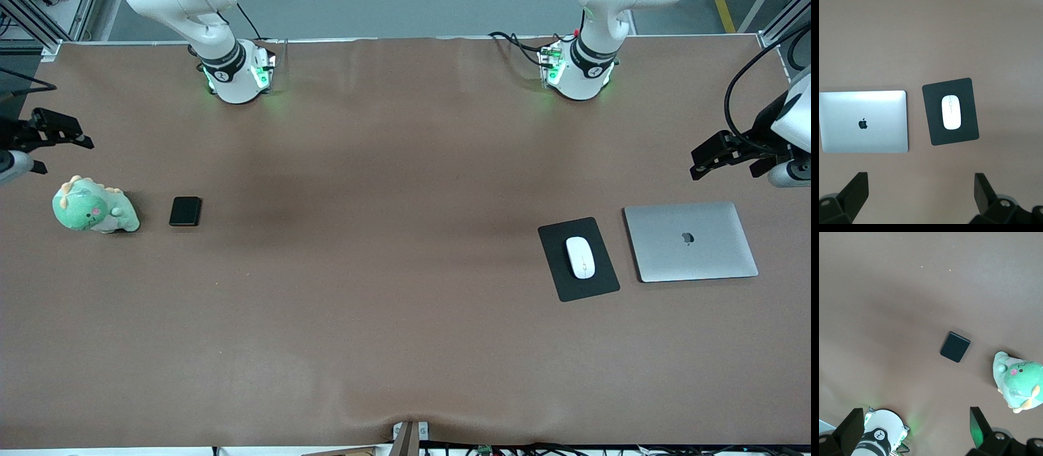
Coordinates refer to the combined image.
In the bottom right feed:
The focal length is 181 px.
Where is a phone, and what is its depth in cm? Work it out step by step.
Position in the image: (955, 347)
Edges: (949, 358), (960, 335)
Size in pixels = √((960 - 949)² + (358 - 335)²) = 25 px
Physical size ≈ 8.6 cm
Distance = focal length · physical size / size in pixels = 181 · 8.6 / 25 = 62.3 cm
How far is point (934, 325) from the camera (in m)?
0.578
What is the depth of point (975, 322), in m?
0.552
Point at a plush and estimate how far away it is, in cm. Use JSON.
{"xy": [1021, 384], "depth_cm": 41.2}
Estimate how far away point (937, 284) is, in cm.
53.6
